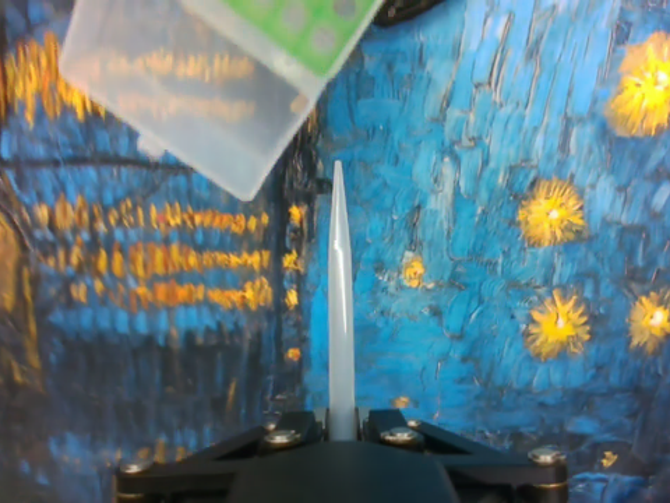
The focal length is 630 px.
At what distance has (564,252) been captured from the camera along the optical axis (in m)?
0.464

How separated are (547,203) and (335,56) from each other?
22.5 centimetres

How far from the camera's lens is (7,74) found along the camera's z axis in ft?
1.494

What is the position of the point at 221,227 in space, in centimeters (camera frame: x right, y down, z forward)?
(-8.8, -1.9, 48.9)

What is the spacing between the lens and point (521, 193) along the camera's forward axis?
449 millimetres

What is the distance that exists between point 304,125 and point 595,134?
0.200 meters

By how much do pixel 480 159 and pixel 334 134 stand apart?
10.5 centimetres

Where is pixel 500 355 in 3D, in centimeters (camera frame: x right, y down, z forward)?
(13.4, 8.4, 51.0)

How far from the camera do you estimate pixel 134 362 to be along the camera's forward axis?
0.556m

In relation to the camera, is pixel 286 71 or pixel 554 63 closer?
pixel 286 71

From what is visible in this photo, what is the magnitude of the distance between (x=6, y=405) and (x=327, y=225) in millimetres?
358

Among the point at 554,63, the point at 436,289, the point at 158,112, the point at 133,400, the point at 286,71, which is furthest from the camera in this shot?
the point at 133,400

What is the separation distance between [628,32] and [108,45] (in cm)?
31.5

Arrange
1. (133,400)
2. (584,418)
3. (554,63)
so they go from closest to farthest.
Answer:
(554,63)
(584,418)
(133,400)

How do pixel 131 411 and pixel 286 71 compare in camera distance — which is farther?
pixel 131 411

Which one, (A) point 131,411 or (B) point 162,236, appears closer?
(B) point 162,236

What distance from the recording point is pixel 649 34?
1.297ft

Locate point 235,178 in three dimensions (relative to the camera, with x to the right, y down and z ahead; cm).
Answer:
(-5.8, -4.3, 37.0)

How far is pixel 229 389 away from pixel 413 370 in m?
0.162

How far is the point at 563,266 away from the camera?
1.540ft

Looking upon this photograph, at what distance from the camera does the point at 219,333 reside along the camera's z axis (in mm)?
532

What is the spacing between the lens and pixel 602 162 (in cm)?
43.3

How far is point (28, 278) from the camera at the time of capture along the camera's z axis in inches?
20.86
